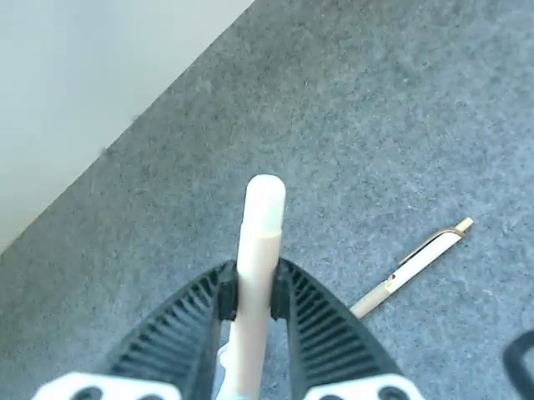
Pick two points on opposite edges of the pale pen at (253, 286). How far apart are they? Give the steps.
Actual size ≈ 1.1 cm
Edge pixels: (239, 285), (271, 289)
Apparent size = √((271 - 239)² + (289 - 285)²) = 32 px
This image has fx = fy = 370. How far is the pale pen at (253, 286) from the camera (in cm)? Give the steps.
Distance from the camera = focal length · actual size / apparent size = 370 · 1.1 / 32 = 12.7 cm
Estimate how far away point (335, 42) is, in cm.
32.9
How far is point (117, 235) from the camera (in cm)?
44.4
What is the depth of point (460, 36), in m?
0.281
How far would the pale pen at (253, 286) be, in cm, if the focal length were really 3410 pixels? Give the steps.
Distance from the camera = focal length · actual size / apparent size = 3410 · 1.1 / 32 = 117.2 cm
